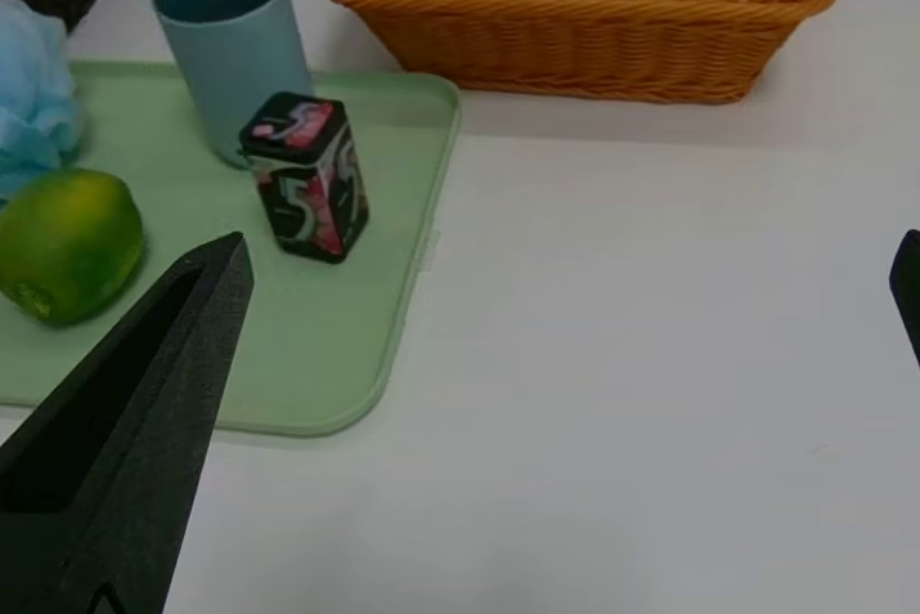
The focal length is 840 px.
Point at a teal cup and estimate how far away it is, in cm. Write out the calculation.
Location: (212, 49)
Endpoints: (185, 79), (298, 33)
Size in pixels = sqrt((298 - 185)^2 + (79 - 33)^2) = 122 px
Physical size ≈ 6.4 cm
Distance from the camera = focal length * physical size / size in pixels = 840 * 6.4 / 122 = 44.1 cm
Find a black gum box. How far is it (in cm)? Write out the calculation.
Location: (299, 133)
Endpoints: (284, 93), (326, 260)
Size in pixels = sqrt((326 - 284)^2 + (260 - 93)^2) = 172 px
Physical size ≈ 8.7 cm
Distance from the camera = focal length * physical size / size in pixels = 840 * 8.7 / 172 = 42.5 cm
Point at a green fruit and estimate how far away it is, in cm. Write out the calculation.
Location: (63, 236)
Endpoints: (11, 299), (125, 185)
Size in pixels = sqrt((125 - 11)^2 + (299 - 185)^2) = 161 px
Physical size ≈ 7.7 cm
Distance from the camera = focal length * physical size / size in pixels = 840 * 7.7 / 161 = 40.2 cm
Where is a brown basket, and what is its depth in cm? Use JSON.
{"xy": [601, 1], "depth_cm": 44.7}
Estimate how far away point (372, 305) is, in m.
0.43
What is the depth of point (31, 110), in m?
0.46
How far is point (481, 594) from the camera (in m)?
0.33
